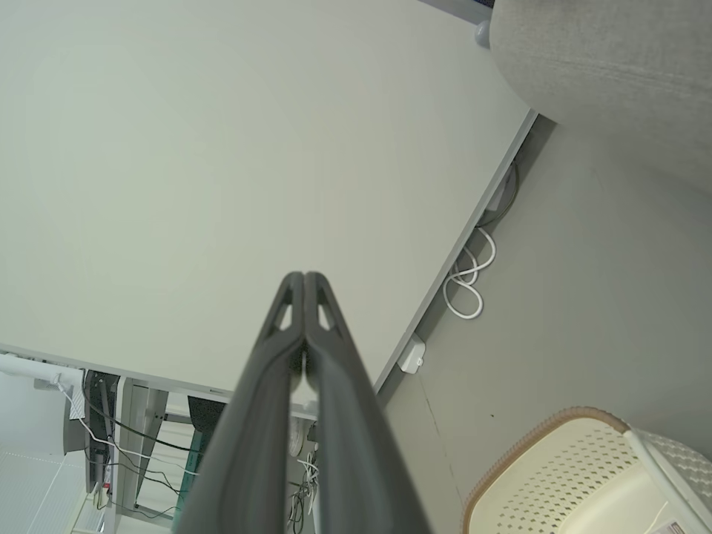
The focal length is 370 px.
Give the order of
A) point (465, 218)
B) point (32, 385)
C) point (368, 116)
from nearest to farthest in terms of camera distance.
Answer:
1. point (368, 116)
2. point (465, 218)
3. point (32, 385)

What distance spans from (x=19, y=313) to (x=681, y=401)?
120.7 cm

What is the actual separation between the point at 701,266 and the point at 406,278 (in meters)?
0.50

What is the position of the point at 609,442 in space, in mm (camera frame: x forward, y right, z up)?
(439, 286, -199)

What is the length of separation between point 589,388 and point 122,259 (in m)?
0.88

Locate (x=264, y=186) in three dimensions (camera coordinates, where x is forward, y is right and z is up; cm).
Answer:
(70.0, -18.2, 15.9)

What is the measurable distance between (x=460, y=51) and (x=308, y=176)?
1.122ft

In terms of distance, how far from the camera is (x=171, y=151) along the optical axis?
0.64 metres

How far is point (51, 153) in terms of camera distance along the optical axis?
596 millimetres

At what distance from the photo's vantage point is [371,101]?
0.66 m

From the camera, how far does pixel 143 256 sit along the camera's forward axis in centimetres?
72.9

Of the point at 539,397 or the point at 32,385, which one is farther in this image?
the point at 32,385

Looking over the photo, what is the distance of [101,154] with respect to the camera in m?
0.61

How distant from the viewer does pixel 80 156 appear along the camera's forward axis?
1.996 feet

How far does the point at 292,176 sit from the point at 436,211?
31.0 centimetres

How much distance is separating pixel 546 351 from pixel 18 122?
39.75 inches

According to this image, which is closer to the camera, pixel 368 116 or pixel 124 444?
pixel 368 116

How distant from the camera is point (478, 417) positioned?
75.7 cm

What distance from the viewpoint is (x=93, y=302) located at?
76.4 cm

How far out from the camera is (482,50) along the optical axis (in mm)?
646

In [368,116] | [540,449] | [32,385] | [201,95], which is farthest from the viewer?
[32,385]

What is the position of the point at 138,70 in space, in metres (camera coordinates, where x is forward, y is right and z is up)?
(0.561, -0.366, 0.334)

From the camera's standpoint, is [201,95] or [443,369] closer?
[201,95]
